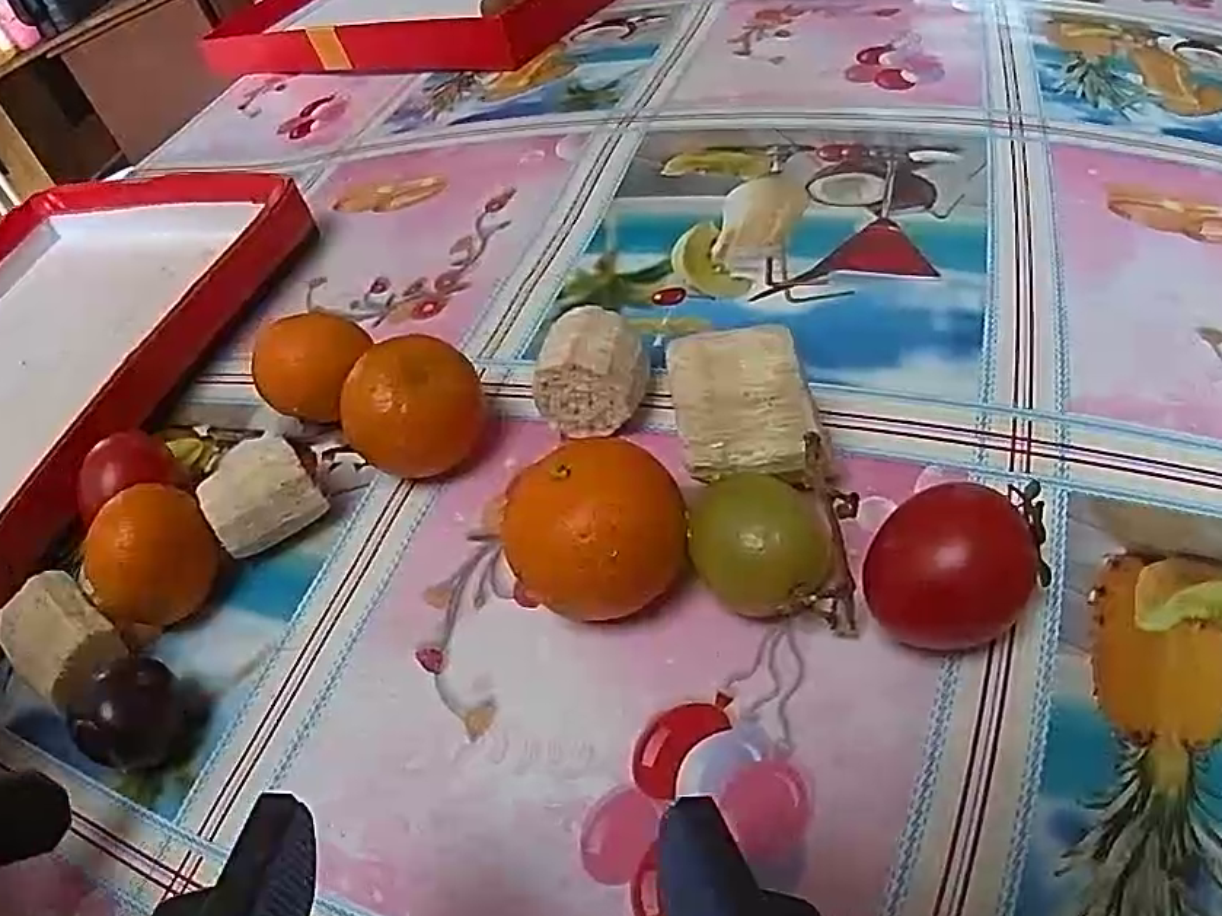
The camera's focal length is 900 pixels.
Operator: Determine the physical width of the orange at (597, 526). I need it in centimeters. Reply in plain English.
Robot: Looks like 3.6 centimeters.
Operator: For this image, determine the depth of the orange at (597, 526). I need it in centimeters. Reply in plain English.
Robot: About 16.3 centimeters.
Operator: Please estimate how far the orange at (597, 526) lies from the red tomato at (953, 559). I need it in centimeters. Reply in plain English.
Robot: Close to 6.4 centimeters.
